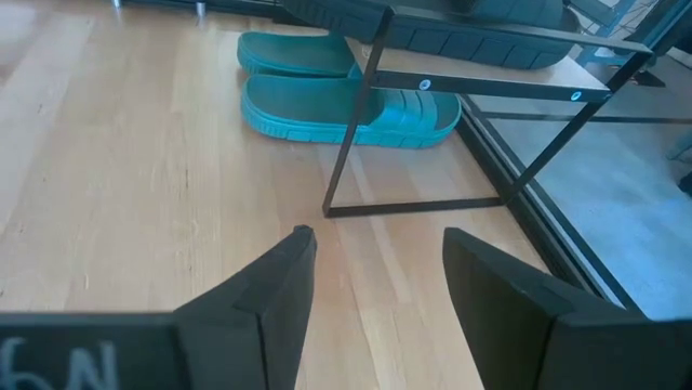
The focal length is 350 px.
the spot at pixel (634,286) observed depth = 1.482 m.
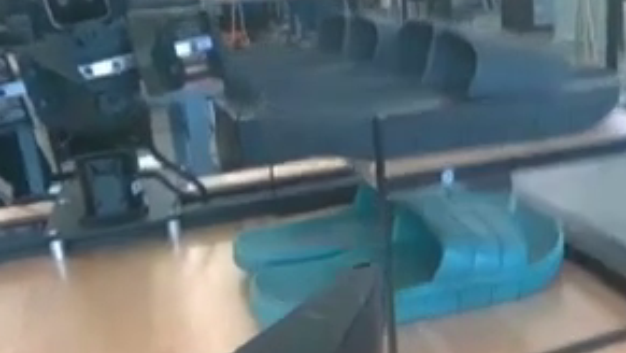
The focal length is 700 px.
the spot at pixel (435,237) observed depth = 0.569 m.
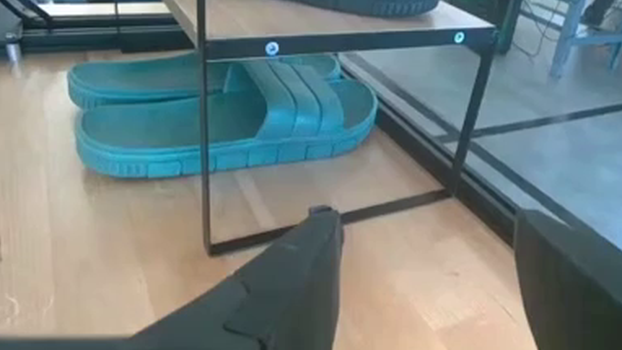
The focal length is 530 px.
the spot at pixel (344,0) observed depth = 0.309 m.
